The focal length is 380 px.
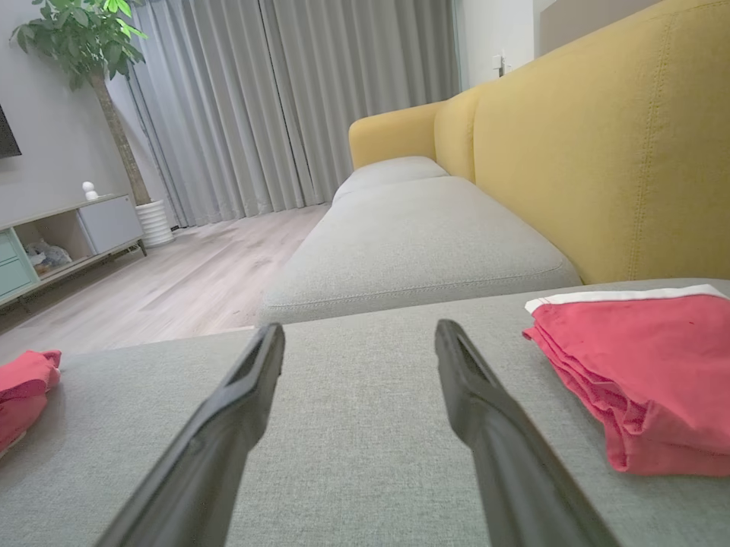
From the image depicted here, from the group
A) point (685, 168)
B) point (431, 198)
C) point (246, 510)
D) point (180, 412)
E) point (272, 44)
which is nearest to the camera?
point (246, 510)

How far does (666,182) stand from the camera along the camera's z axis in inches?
19.31

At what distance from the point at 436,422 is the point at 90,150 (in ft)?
12.045

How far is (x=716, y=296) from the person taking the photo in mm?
281

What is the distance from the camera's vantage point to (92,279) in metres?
2.514

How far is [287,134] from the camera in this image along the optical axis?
3.599 meters

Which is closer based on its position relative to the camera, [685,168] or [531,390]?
[531,390]

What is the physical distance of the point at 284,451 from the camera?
9.67 inches

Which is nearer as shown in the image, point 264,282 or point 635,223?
point 635,223

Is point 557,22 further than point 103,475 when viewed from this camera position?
Yes

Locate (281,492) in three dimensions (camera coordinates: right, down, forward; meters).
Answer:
(-0.051, 0.134, 0.216)

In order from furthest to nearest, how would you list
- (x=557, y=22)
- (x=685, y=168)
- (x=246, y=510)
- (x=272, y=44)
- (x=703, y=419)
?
(x=272, y=44)
(x=557, y=22)
(x=685, y=168)
(x=246, y=510)
(x=703, y=419)

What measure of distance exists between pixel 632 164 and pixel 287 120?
3472 millimetres

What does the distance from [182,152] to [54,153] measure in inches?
47.26

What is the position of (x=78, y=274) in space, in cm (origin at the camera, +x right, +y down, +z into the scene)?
(-214.7, 0.5, 272.1)

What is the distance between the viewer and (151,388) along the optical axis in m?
0.356

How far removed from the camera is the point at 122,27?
277.7 centimetres

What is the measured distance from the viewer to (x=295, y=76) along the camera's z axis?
11.252 ft

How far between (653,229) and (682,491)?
17.27 inches

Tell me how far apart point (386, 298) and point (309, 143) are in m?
3.307

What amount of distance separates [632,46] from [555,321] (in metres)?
0.452

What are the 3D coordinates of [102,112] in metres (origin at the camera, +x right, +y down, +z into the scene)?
(-2.209, -1.354, 3.142)

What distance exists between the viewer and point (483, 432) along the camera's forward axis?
0.074m
